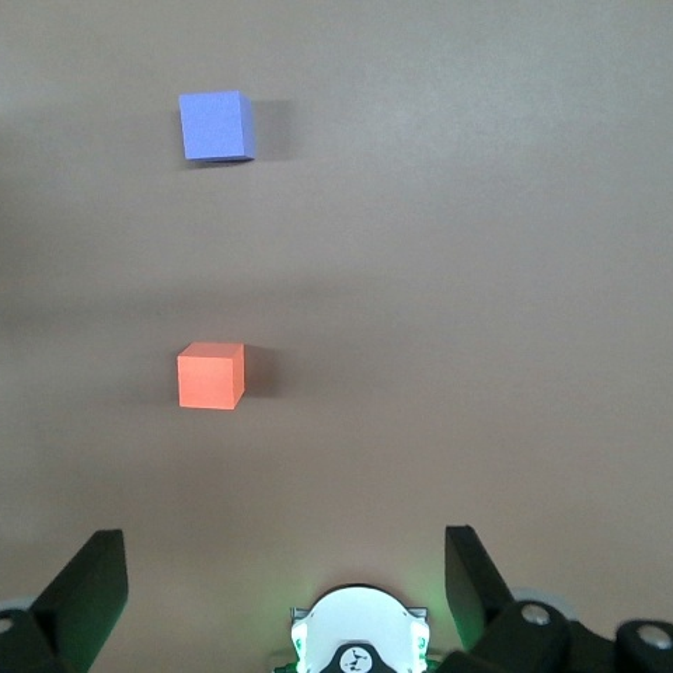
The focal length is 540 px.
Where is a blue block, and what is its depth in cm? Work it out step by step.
Pixel: (216, 118)
Edges: (215, 93), (219, 160)
Span in pixels = √((219 − 215)² + (160 − 93)²) = 67 px
Physical span ≈ 6.3 cm
Depth = focal length × physical span / span in pixels = 540 × 6.3 / 67 = 50.8 cm
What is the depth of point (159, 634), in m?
0.784
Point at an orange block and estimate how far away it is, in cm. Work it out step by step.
Pixel: (211, 368)
Edges: (211, 342), (211, 408)
Span in pixels = 408 − 342 = 66 px
Physical span ≈ 7.8 cm
Depth = focal length × physical span / span in pixels = 540 × 7.8 / 66 = 63.8 cm
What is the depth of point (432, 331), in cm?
63.4
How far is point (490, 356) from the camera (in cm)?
63.8
